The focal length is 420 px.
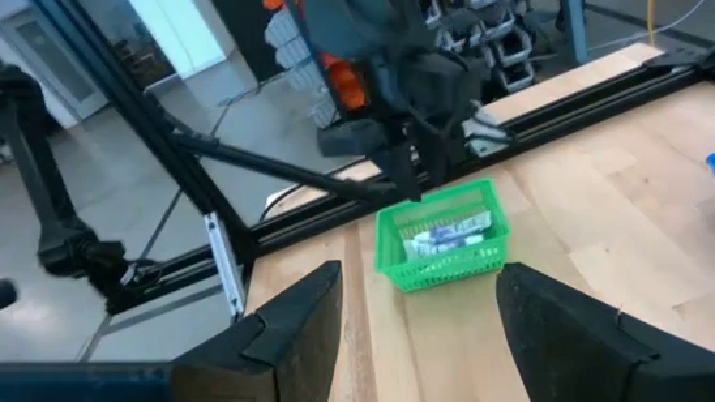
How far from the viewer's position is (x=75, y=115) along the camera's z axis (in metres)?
5.079

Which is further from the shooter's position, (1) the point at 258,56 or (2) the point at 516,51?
(1) the point at 258,56

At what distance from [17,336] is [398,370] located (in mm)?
3128

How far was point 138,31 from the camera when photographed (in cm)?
463.2

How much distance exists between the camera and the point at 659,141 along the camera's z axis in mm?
517

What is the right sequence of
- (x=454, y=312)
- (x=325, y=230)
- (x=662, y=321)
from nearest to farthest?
1. (x=662, y=321)
2. (x=454, y=312)
3. (x=325, y=230)

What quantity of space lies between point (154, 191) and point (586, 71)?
3485mm

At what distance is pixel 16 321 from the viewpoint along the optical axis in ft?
9.128

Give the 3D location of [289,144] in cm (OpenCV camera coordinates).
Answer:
(-51.0, -42.4, 320.6)

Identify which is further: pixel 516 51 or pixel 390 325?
pixel 516 51

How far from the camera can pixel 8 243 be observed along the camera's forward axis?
3990 mm

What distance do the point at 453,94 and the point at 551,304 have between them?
12.26 inches

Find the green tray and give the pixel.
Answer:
(441, 243)

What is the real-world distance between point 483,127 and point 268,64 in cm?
406.5

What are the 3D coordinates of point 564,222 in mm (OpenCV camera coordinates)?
(242, 25, 482)

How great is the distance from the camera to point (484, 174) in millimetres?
619

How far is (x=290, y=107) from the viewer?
3.861 meters

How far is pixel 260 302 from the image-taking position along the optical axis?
0.607 m
